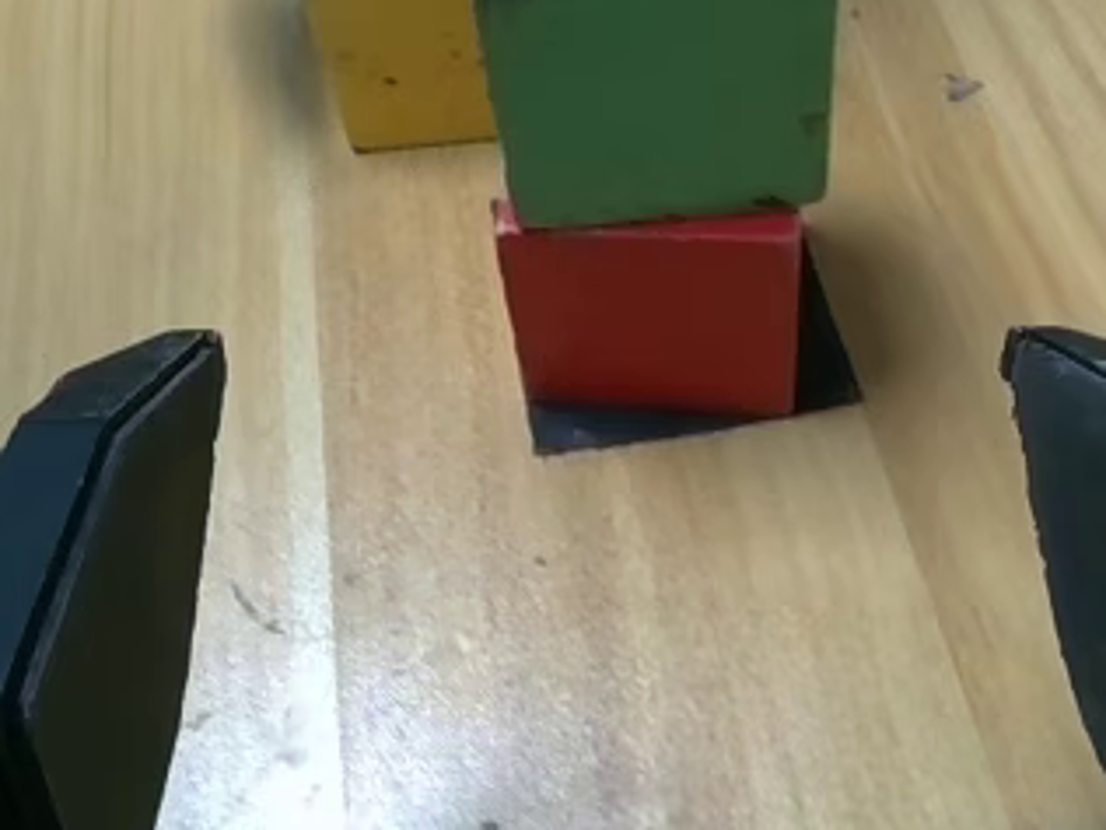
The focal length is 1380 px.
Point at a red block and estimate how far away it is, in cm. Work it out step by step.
Location: (673, 316)
Edges: (509, 304), (796, 314)
Span in the image = √((796 - 509)² + (314 - 304)²) = 287 px
True span ≈ 3.9 cm
Depth = focal length × true span / span in the image = 1380 × 3.9 / 287 = 18.8 cm
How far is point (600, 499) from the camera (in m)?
0.200
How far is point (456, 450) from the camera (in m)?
0.209
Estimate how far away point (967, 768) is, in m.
0.168
